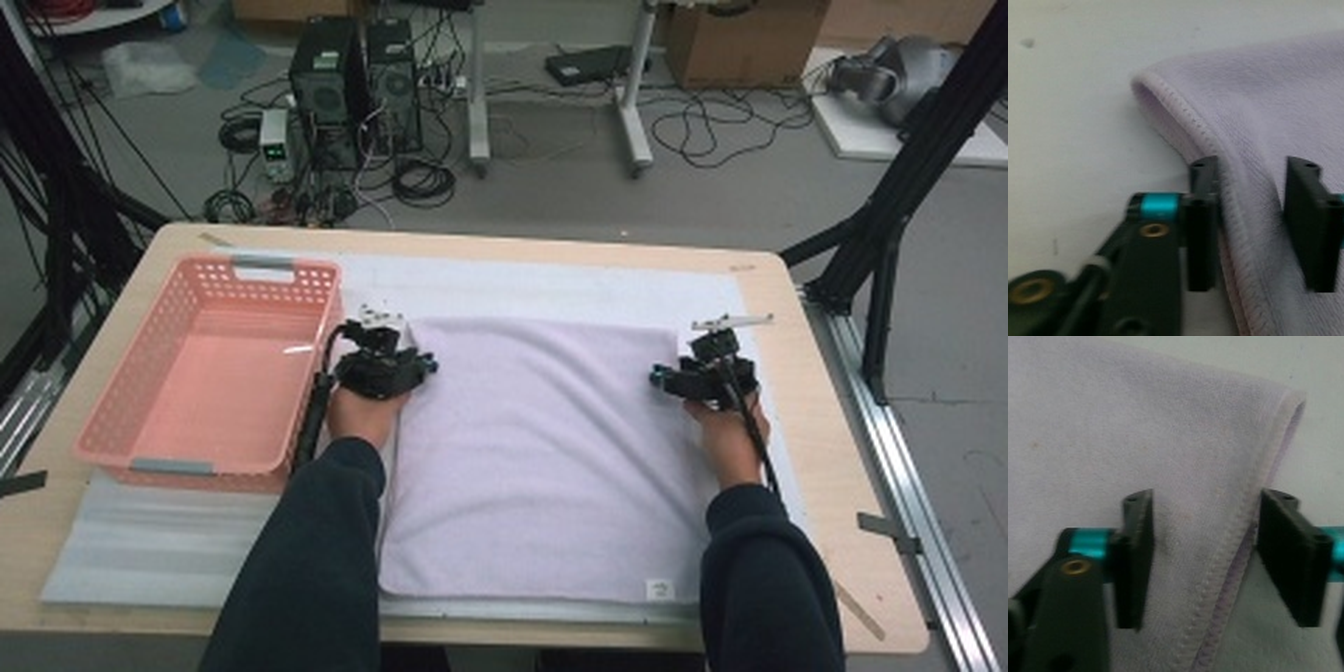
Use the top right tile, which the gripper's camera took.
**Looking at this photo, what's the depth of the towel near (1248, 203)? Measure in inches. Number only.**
3.5

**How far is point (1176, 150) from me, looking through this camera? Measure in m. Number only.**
0.111

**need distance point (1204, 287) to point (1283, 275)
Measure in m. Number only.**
0.025

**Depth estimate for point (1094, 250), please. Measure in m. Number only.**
0.103

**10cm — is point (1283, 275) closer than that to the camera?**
yes

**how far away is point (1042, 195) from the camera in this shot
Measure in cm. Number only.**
11.3

